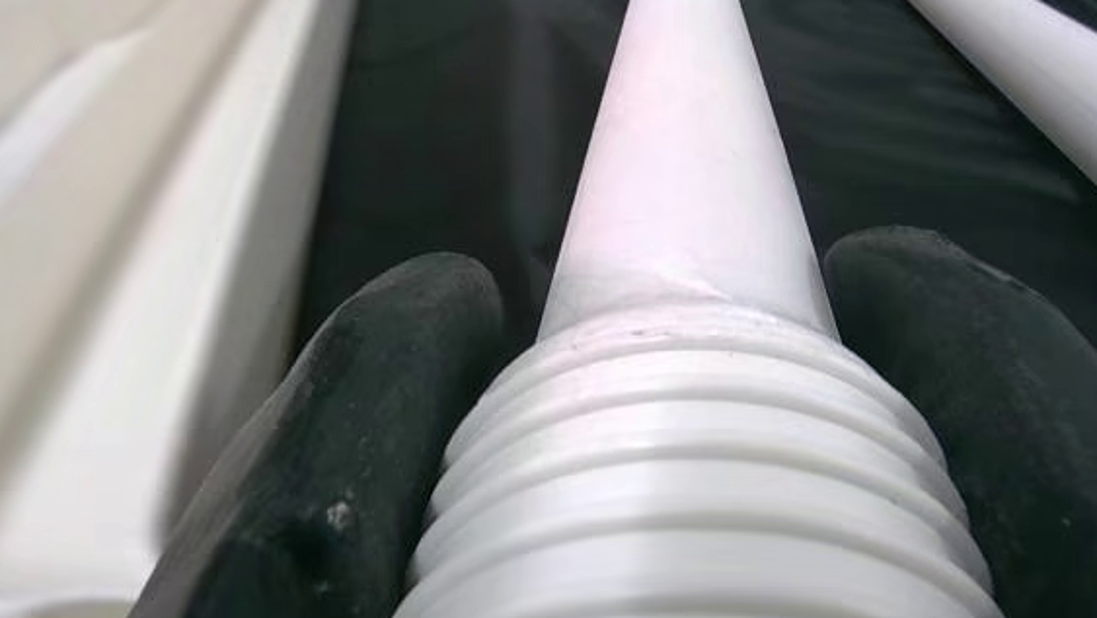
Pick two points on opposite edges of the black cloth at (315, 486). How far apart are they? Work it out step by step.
True span ≈ 1.6 cm
Edge pixels: (234, 440), (414, 542)
Apparent span = √((414 - 234)² + (542 - 440)²) = 207 px
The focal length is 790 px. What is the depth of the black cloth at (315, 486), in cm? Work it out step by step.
Depth = focal length × true span / apparent span = 790 × 1.6 / 207 = 6.1 cm
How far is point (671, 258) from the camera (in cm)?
8.9
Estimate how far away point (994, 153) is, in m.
0.24
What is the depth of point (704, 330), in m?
0.07
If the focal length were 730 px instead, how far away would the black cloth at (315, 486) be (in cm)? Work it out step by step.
Depth = focal length × true span / apparent span = 730 × 1.6 / 207 = 5.6 cm
